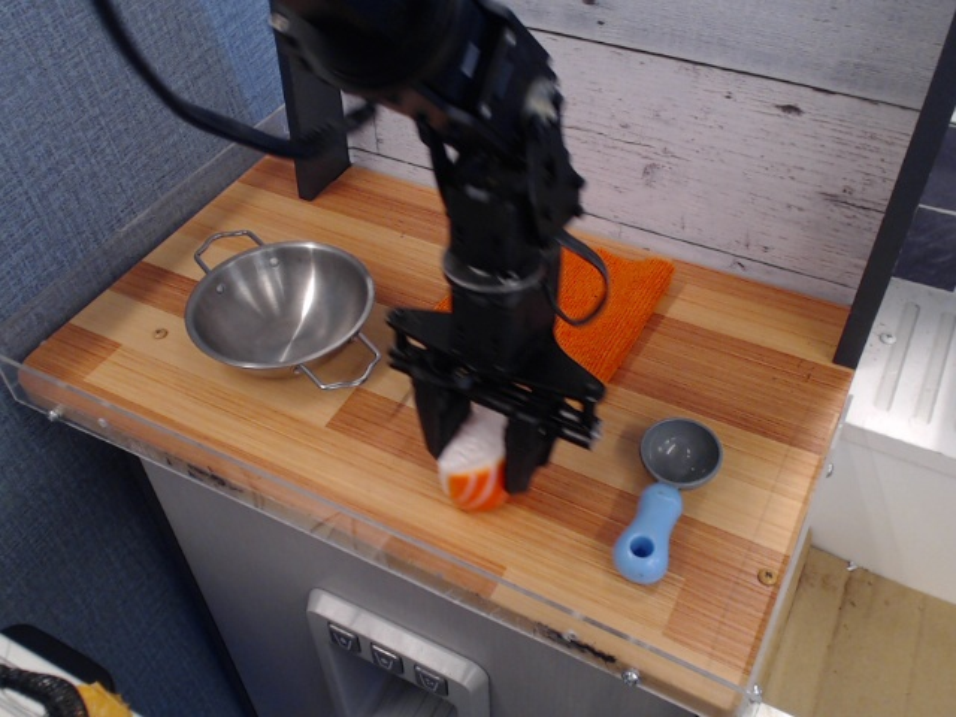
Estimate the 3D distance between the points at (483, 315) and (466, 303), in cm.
0.8
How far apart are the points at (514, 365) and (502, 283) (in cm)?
4.6
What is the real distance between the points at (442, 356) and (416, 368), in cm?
1.3
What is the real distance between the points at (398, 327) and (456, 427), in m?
0.06
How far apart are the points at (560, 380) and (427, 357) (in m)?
0.06
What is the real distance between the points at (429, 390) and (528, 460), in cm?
5.2
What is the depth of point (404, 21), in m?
0.22
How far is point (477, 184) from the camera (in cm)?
32.4
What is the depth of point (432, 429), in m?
0.41
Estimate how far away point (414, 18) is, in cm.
22.1
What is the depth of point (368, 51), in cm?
22.6
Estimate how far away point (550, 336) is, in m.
0.38
